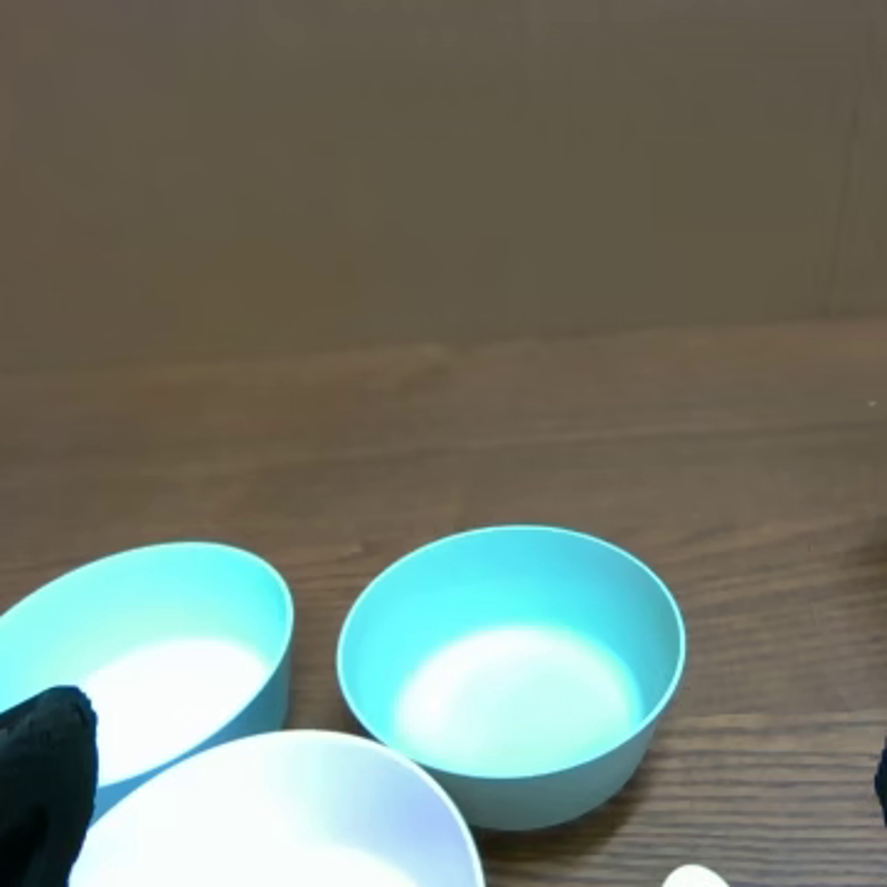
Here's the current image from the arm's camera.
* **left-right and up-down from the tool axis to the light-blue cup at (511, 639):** right 0.6 cm; down 14.6 cm
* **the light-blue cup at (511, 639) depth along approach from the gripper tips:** 19.2 cm
